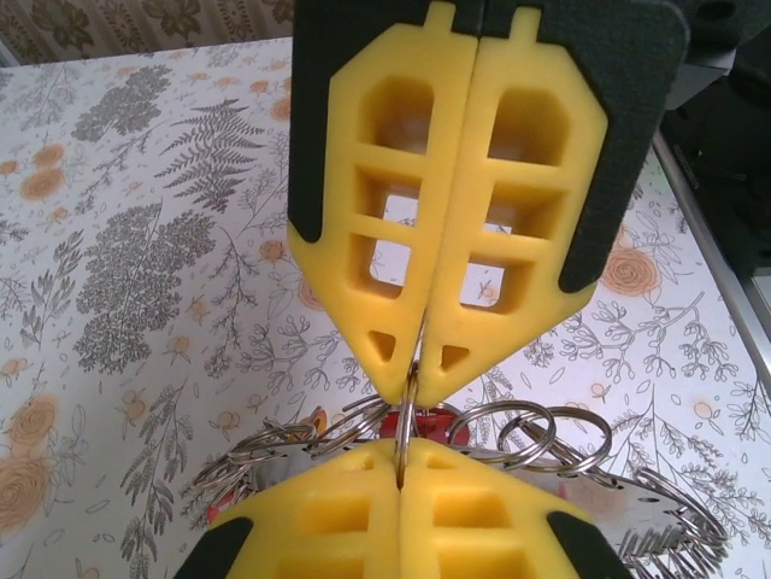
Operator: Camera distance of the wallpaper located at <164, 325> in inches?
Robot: Around 12.8 in.
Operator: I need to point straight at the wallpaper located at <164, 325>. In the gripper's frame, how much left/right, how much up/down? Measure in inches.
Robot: Left by 6.3 in; down by 3.6 in.
